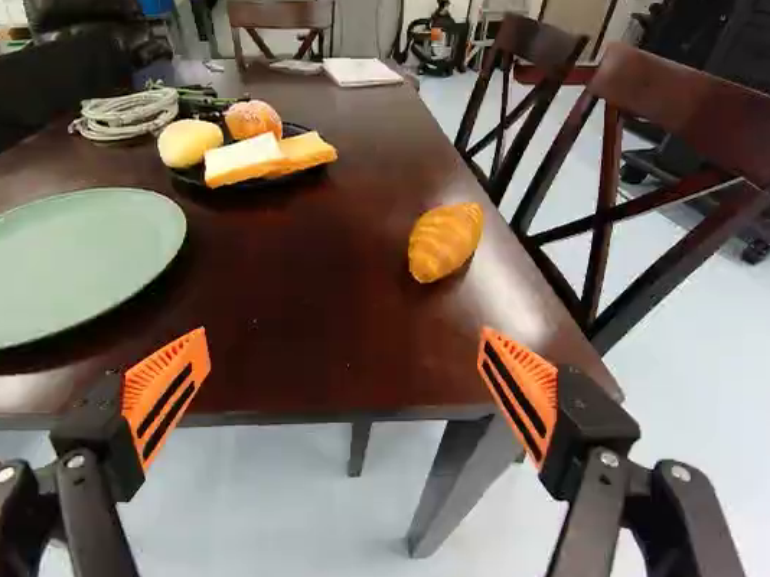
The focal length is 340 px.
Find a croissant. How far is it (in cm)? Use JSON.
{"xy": [444, 243], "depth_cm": 33.6}
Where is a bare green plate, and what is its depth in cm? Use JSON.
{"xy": [54, 264], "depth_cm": 34.8}
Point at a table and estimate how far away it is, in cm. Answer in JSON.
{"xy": [329, 290], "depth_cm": 33.4}
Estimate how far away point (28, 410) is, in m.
0.241
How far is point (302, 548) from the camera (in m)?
0.758
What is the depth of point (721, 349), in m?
1.155
